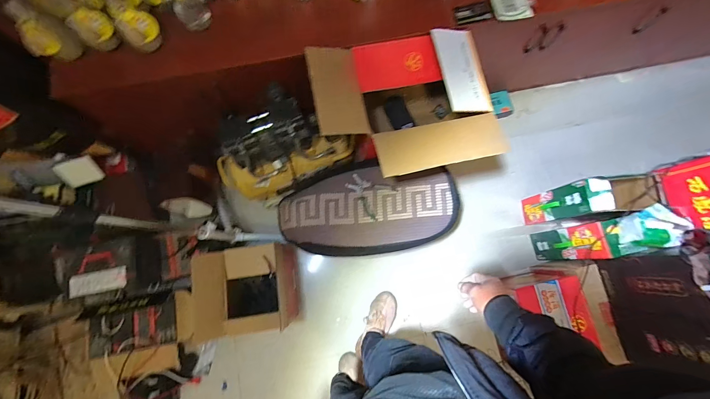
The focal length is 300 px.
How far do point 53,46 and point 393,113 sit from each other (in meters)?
0.970

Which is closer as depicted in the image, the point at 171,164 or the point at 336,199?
the point at 336,199

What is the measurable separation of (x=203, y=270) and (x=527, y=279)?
132.9 cm

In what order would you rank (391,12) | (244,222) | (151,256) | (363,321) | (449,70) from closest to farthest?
(449,70) < (391,12) < (151,256) < (363,321) < (244,222)

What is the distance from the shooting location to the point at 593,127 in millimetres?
1444

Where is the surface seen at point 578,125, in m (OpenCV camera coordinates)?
(1.090, -0.360, 1.484)

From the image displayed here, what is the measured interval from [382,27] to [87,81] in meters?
0.913

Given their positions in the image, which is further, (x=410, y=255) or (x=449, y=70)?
(x=410, y=255)

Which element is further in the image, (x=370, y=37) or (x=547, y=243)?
(x=547, y=243)

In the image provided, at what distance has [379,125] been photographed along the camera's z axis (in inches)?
46.80

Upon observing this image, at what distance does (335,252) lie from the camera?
1.119 meters

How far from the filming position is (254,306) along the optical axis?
1134 millimetres

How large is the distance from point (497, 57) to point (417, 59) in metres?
0.708

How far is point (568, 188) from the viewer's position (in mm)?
1137

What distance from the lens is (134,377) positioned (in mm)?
1095

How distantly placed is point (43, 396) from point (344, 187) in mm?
1327

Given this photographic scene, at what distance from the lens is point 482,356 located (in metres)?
0.457

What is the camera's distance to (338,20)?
967mm

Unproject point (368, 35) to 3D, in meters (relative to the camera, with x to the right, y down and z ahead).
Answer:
(0.046, -0.548, 1.019)

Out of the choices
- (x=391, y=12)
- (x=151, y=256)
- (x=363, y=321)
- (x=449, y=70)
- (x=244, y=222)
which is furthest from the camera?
(x=244, y=222)

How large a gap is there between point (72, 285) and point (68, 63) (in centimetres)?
69.0

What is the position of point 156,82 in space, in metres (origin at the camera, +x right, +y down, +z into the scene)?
(-0.626, -0.370, 0.959)

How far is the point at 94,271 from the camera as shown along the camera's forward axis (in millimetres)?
1048
